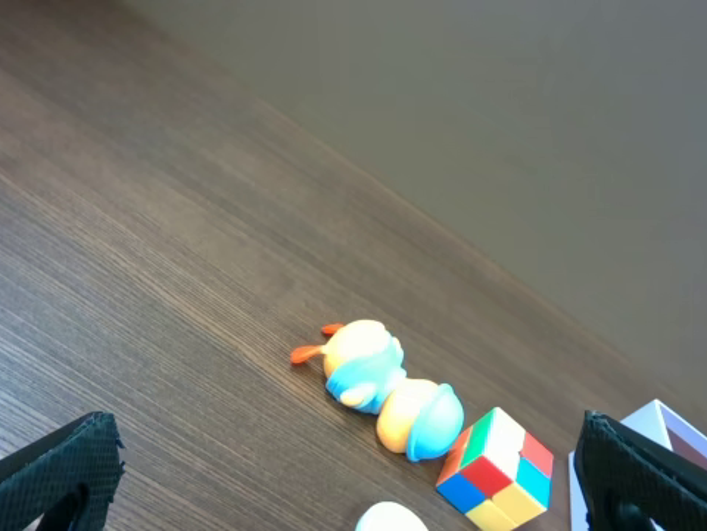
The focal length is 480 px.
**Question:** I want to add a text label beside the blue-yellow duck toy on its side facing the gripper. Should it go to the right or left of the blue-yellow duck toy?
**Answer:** left

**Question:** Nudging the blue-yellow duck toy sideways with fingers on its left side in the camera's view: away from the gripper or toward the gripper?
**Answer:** away from the gripper

